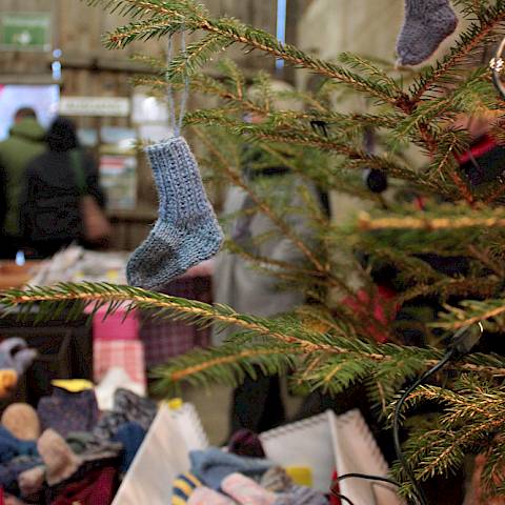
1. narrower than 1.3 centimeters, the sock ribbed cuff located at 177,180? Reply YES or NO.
NO
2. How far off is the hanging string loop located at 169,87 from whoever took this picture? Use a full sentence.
The distance from the camera to the hanging string loop located at 169,87 is 63.4 centimeters.
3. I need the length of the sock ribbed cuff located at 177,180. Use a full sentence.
The object referred to as the sock ribbed cuff located at 177,180 is roughly 4.6 centimeters long.
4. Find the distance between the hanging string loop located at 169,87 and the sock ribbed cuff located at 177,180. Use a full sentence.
The distance separating the hanging string loop located at 169,87 and the sock ribbed cuff located at 177,180 is roughly 5.5 centimeters.
